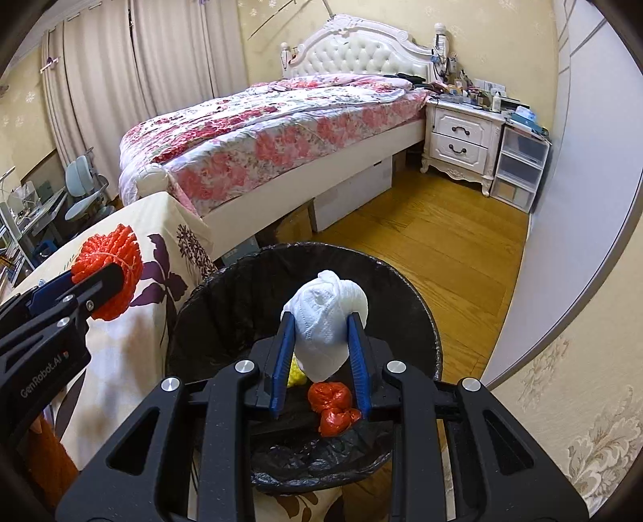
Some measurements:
Say the depth of the white tissue wad at (328, 321). In centimeters, please.
Answer:
11.1
How far is the white tissue wad at (328, 321) to the point at (408, 250), in centimeters?
Answer:
106.1
The black-lined bin at (225, 289) vs the point at (361, 390), which is nearer the lens?
Answer:
point at (361, 390)
Which is more close to camera, the point at (408, 250) or the point at (189, 371)?
Answer:
point at (189, 371)
delta depth the point at (240, 78) vs the point at (144, 323), in centimeters?
Answer:
228.5
the depth at the point at (380, 153), in centimeters?
Answer:
123.4
Depth estimate for the point at (403, 151), please. In centimeters, please.
Answer:
154.1
